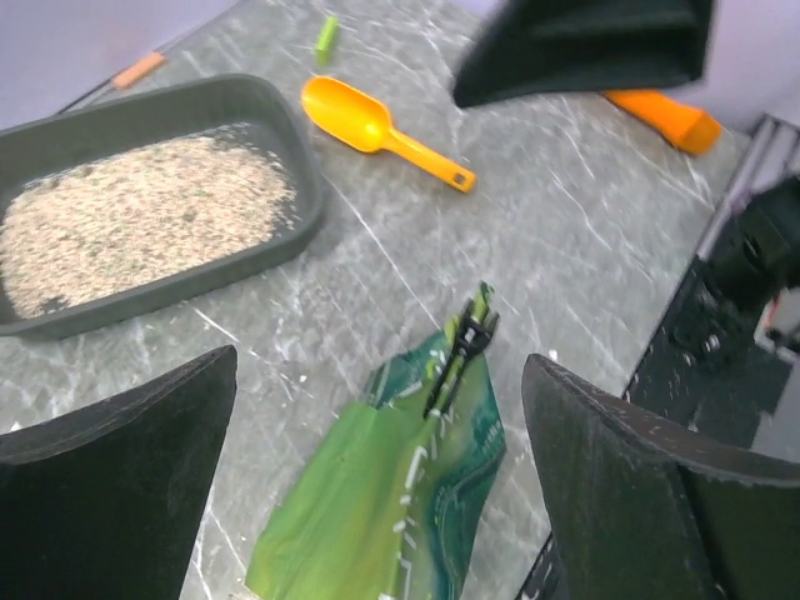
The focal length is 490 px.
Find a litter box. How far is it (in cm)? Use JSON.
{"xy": [40, 149], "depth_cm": 53.9}
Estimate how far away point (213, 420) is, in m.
0.129
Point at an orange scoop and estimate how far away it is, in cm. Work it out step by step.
Pixel: (354, 118)
Endpoints: (302, 91), (474, 180)
Apparent size = √((474 − 302)² + (180 − 91)²) = 194 px
True size ≈ 23.0 cm
Distance from the camera = focal length × true size ÷ apparent size = 490 × 23.0 ÷ 194 = 58.1 cm
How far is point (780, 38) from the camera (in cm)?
57.4
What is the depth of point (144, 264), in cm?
50.7
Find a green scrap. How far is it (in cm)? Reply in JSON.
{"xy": [326, 38], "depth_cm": 67.1}
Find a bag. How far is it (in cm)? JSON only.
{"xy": [443, 450], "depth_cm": 28.8}
